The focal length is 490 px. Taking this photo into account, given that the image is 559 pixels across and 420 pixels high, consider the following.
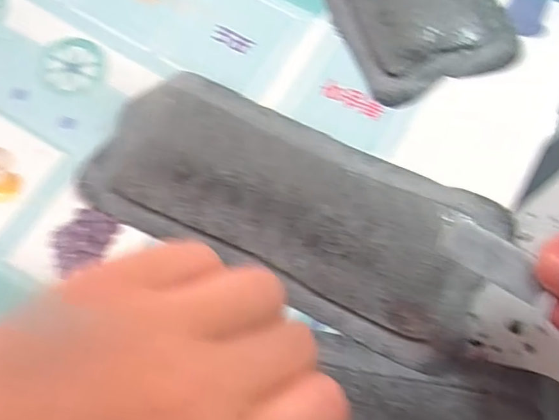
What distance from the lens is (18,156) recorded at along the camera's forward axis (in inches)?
11.54

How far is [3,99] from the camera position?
0.995 ft

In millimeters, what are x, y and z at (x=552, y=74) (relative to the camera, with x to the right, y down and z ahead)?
(160, -79, 286)

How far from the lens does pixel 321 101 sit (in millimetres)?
299

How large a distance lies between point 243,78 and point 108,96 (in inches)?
3.26

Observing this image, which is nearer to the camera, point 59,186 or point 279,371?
point 279,371

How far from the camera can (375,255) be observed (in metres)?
0.257

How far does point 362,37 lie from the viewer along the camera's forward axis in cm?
30.5

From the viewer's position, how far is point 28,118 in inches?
11.82

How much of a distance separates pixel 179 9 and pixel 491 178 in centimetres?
22.0

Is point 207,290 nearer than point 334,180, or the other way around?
point 207,290

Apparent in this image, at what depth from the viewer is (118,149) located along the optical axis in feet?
0.951

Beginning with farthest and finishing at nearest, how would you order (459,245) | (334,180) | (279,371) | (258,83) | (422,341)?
(258,83), (334,180), (422,341), (459,245), (279,371)

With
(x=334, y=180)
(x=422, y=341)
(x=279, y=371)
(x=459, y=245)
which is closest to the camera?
(x=279, y=371)

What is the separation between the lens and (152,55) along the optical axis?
311mm

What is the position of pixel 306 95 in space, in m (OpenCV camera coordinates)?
(0.016, -0.070, 0.301)

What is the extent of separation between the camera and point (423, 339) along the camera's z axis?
23.9 centimetres

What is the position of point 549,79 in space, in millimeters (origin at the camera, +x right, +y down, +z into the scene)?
(158, -76, 285)

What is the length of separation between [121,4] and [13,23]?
0.224 ft

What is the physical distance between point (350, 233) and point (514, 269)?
0.083m

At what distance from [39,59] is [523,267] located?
296mm

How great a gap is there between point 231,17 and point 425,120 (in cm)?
14.1

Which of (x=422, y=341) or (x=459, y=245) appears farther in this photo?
(x=422, y=341)
